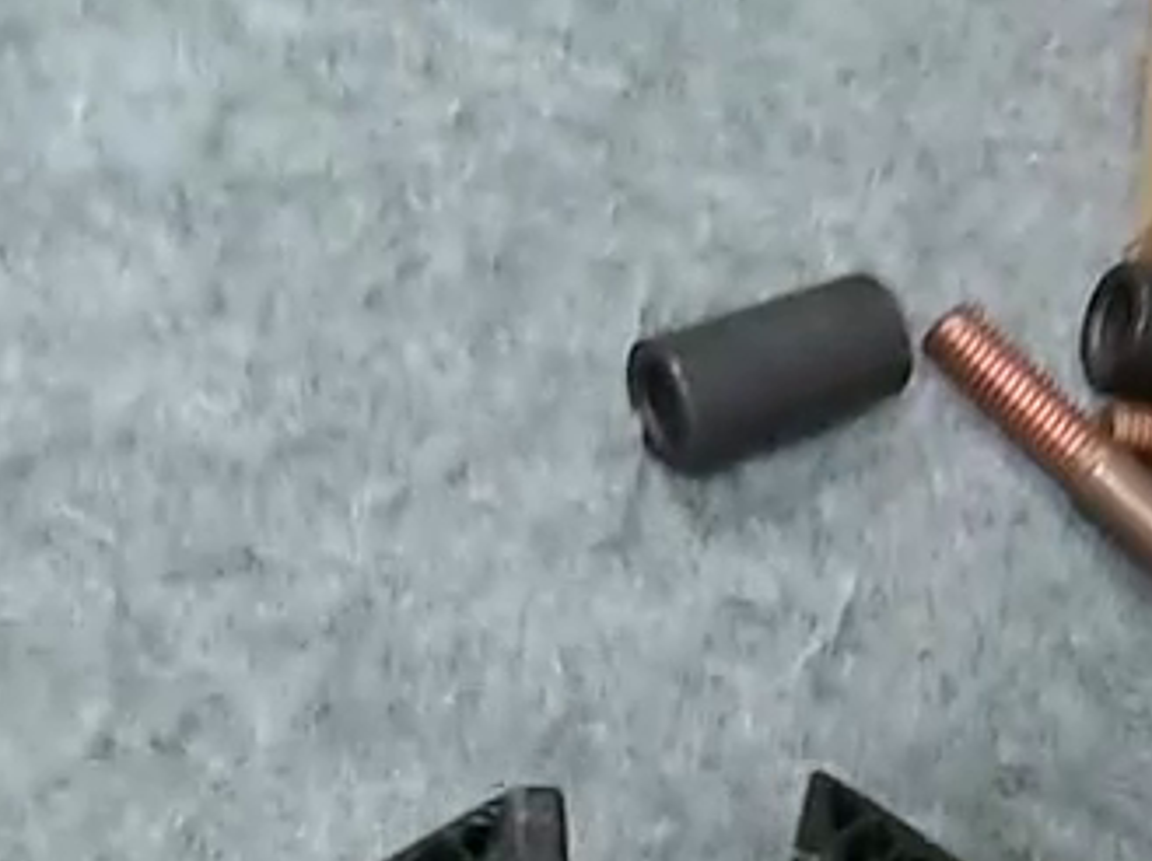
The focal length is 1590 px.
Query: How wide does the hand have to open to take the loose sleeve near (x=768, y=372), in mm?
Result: 20mm
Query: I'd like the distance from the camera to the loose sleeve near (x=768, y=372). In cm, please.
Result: 21.1cm
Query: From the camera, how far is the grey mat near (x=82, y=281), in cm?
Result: 21.9cm
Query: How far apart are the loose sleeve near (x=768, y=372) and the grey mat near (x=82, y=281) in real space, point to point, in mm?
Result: 95mm
